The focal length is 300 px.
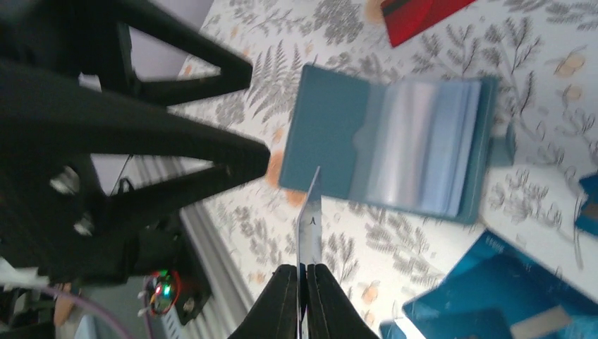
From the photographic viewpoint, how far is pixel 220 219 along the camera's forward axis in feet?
1.287

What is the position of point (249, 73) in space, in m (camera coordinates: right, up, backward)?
(-0.026, 0.051, -0.155)

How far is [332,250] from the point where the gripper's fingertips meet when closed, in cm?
18.2

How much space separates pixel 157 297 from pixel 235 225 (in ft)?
0.509

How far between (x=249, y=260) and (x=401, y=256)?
177 mm

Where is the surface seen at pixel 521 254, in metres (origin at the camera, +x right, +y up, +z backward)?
(0.134, -0.050, -0.181)

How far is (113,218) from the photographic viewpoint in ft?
0.350

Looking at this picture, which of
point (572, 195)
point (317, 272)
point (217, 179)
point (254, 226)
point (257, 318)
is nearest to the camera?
point (257, 318)

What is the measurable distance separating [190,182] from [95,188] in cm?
3.1

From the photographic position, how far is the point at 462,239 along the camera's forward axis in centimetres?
20.4

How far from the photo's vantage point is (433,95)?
21.9 centimetres

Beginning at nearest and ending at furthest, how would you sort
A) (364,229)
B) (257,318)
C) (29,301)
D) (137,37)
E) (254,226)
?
(257,318) → (364,229) → (254,226) → (137,37) → (29,301)

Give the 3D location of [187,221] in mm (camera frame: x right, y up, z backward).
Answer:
(-165, -72, -441)

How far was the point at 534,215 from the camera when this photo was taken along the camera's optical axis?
181mm

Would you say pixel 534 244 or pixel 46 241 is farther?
pixel 534 244

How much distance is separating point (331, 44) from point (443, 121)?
0.158 m

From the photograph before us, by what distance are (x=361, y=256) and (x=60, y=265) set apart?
203mm

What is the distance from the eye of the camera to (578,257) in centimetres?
16.5

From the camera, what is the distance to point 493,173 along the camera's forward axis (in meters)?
0.199

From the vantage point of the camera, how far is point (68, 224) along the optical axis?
0.096 m

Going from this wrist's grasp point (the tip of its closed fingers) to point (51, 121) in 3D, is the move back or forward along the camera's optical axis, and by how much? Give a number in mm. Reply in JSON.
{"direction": "back", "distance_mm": 23}

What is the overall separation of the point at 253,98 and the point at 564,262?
0.339 meters

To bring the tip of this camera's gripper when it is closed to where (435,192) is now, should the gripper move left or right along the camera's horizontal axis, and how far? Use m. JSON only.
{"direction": "right", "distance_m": 0.092}

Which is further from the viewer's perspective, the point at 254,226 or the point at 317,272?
the point at 254,226

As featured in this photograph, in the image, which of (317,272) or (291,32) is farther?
(291,32)

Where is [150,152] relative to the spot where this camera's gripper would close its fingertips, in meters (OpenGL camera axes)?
(-0.048, 0.040, 0.003)

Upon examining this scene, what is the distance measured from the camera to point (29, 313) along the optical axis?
178.4 cm
